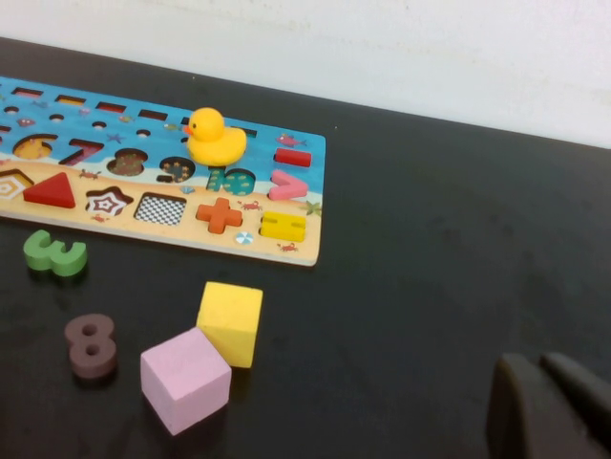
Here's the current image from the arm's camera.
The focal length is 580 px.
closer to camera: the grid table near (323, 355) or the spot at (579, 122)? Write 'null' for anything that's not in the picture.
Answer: null
So how far is the spot at (195, 295) from the board near (310, 183) (millimeters)? Write 'null' for anything that's not in the picture.
Answer: Between the spot at (195, 295) and the board near (310, 183), the distance is 151mm.
Out of the spot at (110, 243) and the spot at (370, 52), which is closer in?
Answer: Out of the spot at (110, 243) and the spot at (370, 52), closest to the camera is the spot at (110, 243).
